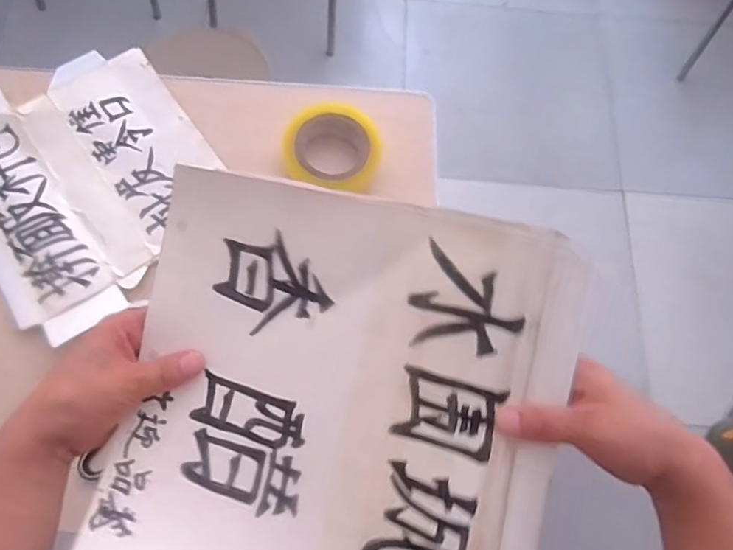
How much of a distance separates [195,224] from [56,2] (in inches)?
61.77

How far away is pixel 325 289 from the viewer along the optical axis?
41.1 cm

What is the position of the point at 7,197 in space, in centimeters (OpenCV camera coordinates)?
(-43.8, -9.5, 66.0)

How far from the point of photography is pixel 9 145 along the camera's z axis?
2.250 feet

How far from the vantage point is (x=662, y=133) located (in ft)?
5.799

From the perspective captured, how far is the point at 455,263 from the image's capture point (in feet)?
1.311

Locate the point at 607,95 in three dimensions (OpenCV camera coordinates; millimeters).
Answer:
(707, -538, 1726)

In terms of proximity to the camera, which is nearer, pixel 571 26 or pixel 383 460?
pixel 383 460

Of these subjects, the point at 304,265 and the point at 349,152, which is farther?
the point at 349,152

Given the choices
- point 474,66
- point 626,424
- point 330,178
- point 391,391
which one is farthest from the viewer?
point 474,66

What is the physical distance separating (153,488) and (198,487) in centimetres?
3.1

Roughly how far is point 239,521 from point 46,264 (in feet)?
1.384

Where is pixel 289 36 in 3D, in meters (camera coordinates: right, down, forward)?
(-0.225, -0.691, 1.592)

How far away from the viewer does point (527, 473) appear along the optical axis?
15.66 inches

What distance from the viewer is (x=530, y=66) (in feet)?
5.699

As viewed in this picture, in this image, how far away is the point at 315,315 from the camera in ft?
1.351

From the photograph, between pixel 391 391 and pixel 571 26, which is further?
pixel 571 26

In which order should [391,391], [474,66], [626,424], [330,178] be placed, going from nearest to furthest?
[626,424] < [391,391] < [330,178] < [474,66]

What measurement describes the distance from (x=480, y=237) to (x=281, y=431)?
19.3 centimetres

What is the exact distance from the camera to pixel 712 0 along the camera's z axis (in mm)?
1720

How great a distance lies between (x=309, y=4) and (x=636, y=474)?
1.523 m

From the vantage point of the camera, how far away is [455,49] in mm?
1700

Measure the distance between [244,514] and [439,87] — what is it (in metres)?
1.497
